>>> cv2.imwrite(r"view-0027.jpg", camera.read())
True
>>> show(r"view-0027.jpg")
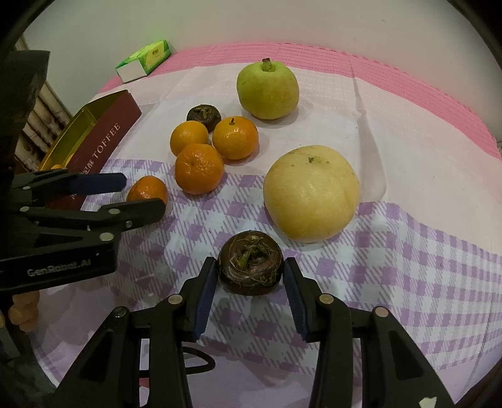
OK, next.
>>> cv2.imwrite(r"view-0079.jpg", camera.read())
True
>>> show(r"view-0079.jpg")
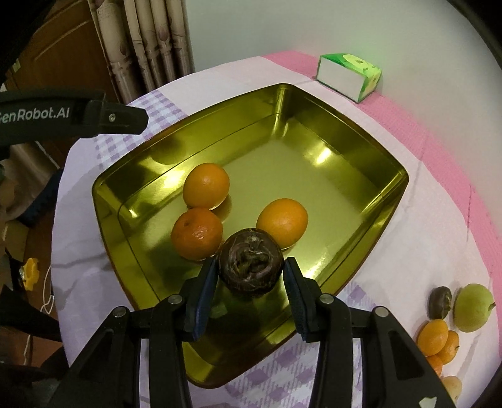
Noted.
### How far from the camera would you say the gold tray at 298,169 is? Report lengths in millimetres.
188 mm

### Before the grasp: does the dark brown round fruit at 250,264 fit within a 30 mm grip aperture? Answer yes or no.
No

